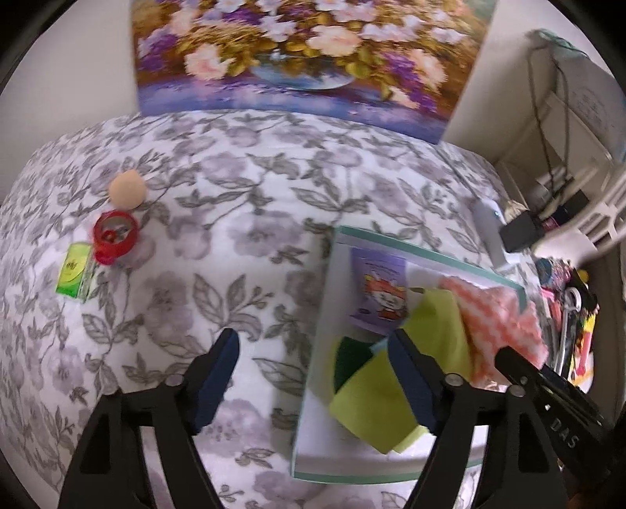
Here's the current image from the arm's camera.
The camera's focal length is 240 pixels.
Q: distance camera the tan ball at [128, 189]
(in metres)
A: Approximately 0.209 m
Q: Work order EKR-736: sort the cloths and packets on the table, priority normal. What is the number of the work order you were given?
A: EKR-736
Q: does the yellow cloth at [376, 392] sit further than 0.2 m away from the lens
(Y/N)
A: N
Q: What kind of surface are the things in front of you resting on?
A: A table with a floral cloth
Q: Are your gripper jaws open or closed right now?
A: Open
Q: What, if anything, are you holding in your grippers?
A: I'm not holding anything.
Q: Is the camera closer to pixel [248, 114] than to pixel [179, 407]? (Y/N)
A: N
